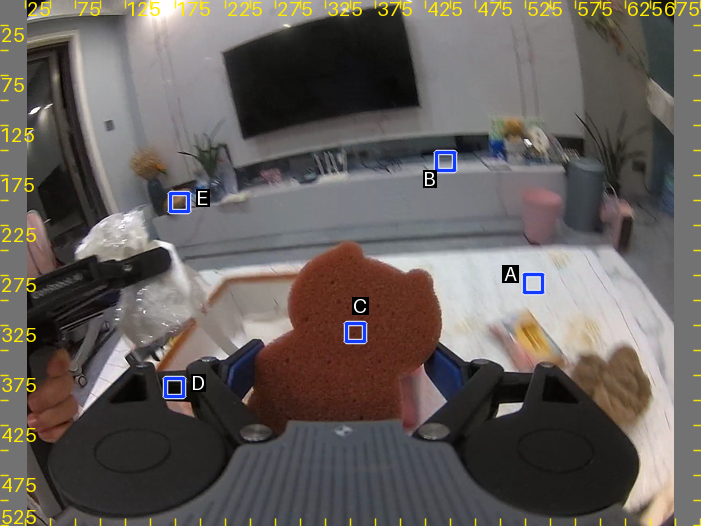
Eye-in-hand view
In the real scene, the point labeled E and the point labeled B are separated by 1.9 meters, point to point.
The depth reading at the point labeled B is 1.8 meters.
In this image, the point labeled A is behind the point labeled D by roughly 0.4 meters.
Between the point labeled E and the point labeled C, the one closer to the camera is the point labeled C.
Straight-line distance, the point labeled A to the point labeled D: 0.6 meters.
